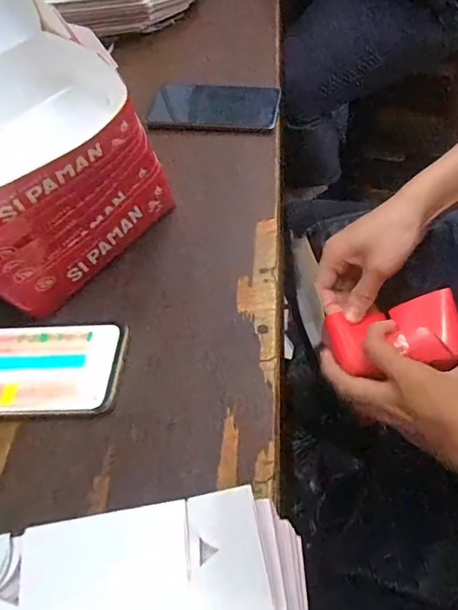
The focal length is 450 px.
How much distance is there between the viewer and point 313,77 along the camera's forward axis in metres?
0.787

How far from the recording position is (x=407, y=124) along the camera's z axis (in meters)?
0.961

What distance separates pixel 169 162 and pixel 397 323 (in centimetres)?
32.0

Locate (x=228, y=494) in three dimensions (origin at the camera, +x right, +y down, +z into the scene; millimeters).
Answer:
(5, 116, 319)

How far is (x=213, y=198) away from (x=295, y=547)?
369mm

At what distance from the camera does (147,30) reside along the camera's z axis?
63.8 cm

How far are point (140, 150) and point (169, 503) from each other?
0.909ft

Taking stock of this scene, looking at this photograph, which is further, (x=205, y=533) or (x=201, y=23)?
(x=201, y=23)

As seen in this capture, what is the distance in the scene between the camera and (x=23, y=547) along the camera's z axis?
1.194 ft

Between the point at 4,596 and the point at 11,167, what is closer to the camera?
the point at 4,596

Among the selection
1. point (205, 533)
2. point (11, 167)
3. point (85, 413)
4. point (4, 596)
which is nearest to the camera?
point (205, 533)

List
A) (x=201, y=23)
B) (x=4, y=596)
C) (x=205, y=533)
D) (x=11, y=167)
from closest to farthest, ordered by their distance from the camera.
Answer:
(x=205, y=533), (x=4, y=596), (x=11, y=167), (x=201, y=23)

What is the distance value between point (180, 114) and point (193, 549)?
451mm

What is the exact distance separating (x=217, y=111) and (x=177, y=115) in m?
0.050

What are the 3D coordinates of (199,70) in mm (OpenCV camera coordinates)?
(-49, -415, 737)

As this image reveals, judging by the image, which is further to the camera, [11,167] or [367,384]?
[11,167]

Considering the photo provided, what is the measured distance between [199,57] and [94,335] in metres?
0.531

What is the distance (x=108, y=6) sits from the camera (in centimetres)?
59.0

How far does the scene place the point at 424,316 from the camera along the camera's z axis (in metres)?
0.384

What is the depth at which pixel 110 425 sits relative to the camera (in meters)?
0.410

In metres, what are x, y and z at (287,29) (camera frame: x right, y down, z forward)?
(0.104, -0.492, 0.709)

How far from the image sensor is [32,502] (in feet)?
1.324

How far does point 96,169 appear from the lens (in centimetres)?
37.8
